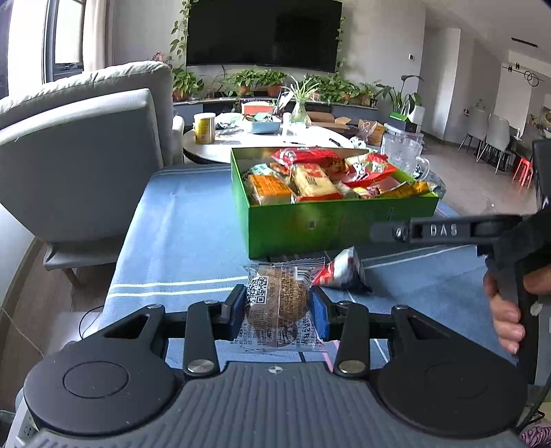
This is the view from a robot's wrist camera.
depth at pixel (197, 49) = 1.90 m
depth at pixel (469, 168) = 2.70 m
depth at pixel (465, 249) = 0.33 m
